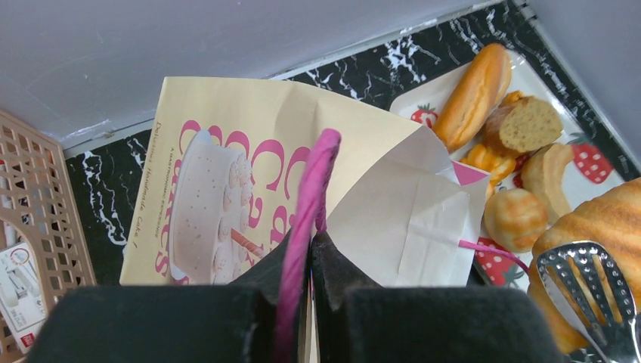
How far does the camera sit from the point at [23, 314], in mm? 341 mm.
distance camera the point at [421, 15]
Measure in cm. 53.4 cm.
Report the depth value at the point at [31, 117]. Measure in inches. 15.3 in.
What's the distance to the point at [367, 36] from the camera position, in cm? 51.8 cm.
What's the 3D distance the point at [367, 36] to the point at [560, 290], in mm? 438 mm.
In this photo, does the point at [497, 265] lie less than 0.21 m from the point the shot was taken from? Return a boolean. False
